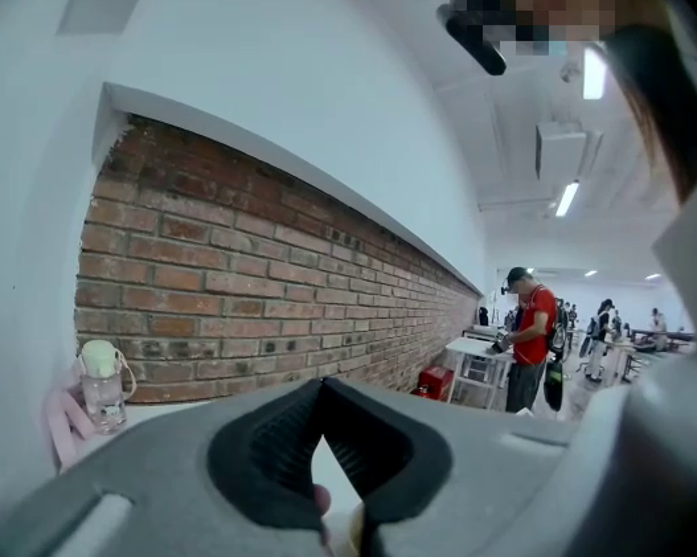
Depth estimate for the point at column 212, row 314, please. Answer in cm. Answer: 42.7 centimeters
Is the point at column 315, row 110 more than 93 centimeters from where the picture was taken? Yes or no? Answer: no
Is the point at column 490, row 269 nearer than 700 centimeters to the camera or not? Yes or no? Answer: yes
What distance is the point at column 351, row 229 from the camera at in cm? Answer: 81.7 centimeters
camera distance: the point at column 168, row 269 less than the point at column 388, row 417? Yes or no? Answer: no
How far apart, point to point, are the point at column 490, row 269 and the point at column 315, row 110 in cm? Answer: 518.5 centimeters
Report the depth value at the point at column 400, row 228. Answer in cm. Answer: 88.1 centimeters
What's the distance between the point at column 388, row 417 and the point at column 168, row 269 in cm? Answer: 51.0 centimeters
